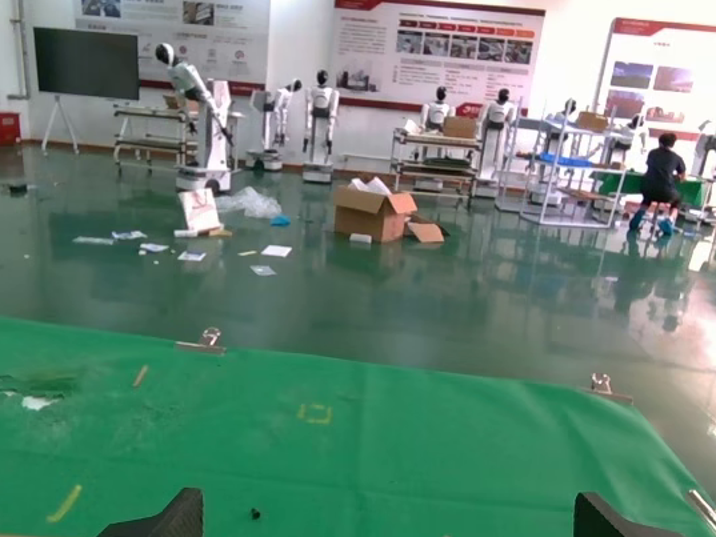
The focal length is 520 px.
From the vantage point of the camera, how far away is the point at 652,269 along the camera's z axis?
15.833 feet

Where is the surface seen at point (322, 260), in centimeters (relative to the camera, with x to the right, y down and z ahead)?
(-27.5, -6.0, 400.8)

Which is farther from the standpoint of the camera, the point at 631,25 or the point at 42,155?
the point at 42,155

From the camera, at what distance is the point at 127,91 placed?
7020 millimetres

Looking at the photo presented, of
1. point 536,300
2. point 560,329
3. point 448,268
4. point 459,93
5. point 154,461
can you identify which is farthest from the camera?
point 459,93

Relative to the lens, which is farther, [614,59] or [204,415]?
[614,59]

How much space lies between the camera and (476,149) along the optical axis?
6020 millimetres

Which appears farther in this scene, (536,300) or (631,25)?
(631,25)

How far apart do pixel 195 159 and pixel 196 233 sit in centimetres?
236.4

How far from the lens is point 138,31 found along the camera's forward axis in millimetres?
6835

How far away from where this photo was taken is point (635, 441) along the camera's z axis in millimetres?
632

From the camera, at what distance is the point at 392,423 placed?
62.9 centimetres

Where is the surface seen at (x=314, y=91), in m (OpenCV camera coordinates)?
(-0.534, -2.153, 6.391)

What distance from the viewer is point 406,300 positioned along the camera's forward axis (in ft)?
11.370

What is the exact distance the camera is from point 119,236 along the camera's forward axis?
389.8 cm

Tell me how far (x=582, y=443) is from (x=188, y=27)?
291.58 inches

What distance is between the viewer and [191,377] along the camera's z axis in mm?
685

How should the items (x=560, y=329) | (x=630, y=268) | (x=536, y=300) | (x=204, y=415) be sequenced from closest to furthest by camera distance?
1. (x=204, y=415)
2. (x=560, y=329)
3. (x=536, y=300)
4. (x=630, y=268)

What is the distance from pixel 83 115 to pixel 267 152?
102.03 inches

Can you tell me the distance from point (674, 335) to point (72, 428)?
12.394ft

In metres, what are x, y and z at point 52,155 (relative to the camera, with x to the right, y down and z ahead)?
(-4.106, -1.525, 7.000)

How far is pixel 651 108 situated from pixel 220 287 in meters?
5.119

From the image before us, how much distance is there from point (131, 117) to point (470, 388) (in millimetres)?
7146
